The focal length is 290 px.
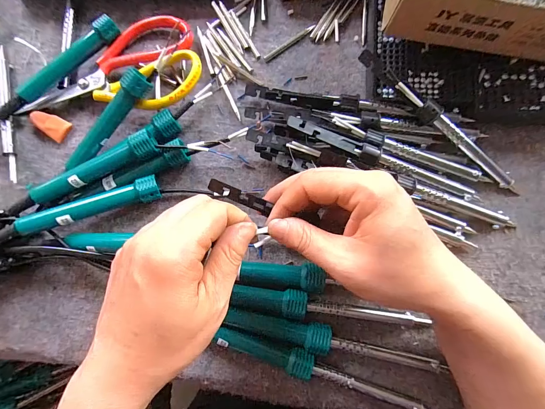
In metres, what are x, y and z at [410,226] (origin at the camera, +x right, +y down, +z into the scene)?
(0.081, 0.013, 0.172)

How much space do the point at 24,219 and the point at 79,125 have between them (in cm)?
11.6

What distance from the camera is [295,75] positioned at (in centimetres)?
30.4

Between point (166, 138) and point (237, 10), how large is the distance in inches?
6.21

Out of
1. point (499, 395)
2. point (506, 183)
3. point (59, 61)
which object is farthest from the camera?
point (59, 61)

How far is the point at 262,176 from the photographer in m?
0.29

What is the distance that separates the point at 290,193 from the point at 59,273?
0.25 m

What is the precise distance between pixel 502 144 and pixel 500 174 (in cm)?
3.4

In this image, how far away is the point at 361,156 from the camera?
25.4 cm

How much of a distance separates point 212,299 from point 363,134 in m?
0.19

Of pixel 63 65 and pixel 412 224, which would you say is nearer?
pixel 412 224

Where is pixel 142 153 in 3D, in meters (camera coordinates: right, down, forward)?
(-0.121, -0.048, 0.273)

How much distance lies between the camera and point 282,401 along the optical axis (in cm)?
28.3

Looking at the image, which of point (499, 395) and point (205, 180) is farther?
point (205, 180)

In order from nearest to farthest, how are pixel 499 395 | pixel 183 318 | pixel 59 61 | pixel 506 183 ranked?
pixel 183 318
pixel 499 395
pixel 506 183
pixel 59 61

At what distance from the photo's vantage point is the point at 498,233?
0.893ft

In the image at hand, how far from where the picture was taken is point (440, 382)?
0.26m

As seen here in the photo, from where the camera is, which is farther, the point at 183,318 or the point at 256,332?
the point at 256,332

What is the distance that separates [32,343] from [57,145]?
200 mm

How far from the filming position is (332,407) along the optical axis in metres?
0.27

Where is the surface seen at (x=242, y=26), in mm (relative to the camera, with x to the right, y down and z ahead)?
(-32, -189, 310)

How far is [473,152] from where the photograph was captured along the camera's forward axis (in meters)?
0.27

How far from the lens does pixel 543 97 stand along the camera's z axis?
0.884 feet
